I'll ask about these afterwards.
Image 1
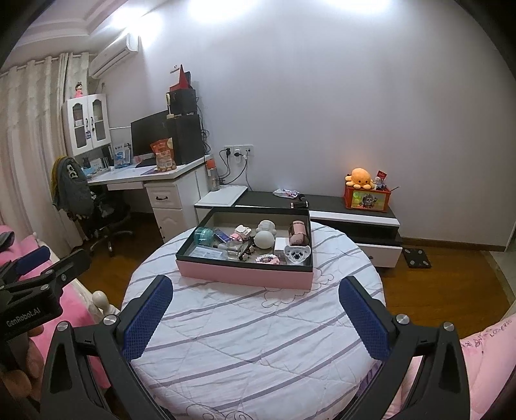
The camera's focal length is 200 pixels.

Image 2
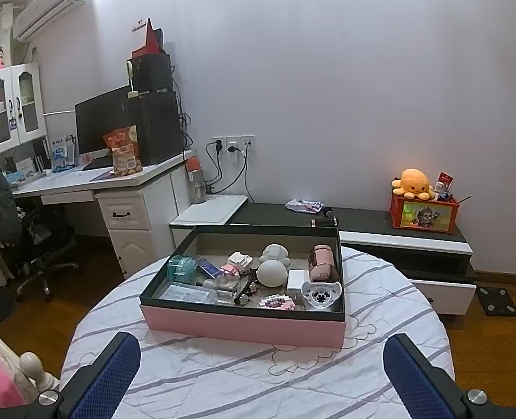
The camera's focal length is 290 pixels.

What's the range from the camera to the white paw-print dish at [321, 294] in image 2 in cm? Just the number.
38.5
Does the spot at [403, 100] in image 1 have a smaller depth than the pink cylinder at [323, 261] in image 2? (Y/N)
N.
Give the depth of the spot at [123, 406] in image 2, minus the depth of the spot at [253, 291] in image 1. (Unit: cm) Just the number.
-11.7
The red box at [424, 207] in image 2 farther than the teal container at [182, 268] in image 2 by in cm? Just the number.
75.2
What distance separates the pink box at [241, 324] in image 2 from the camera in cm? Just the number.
34.9
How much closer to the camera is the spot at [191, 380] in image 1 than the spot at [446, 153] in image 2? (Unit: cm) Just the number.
107.7
